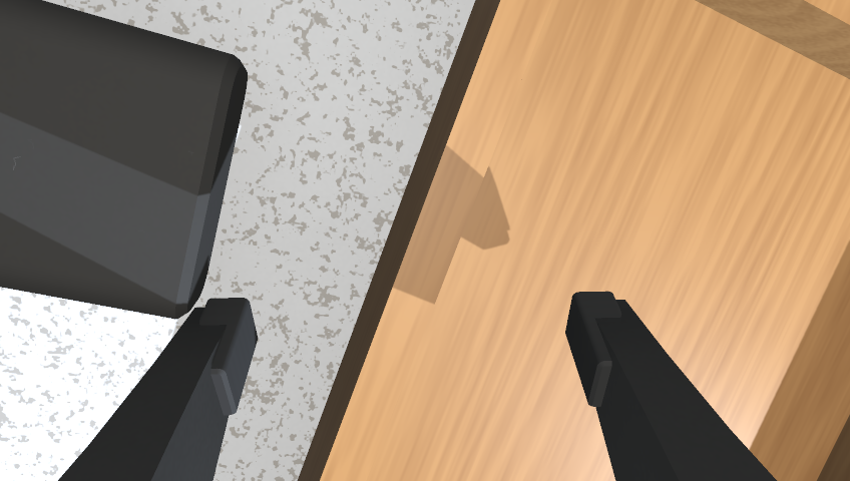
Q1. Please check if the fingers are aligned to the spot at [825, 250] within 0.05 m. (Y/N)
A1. N

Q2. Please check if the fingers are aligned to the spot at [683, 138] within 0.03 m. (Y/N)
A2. N

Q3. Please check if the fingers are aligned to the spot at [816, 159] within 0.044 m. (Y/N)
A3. N

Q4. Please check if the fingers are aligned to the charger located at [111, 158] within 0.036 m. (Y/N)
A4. N

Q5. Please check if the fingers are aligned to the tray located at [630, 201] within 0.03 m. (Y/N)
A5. N

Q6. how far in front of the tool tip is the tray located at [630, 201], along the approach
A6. 19 mm

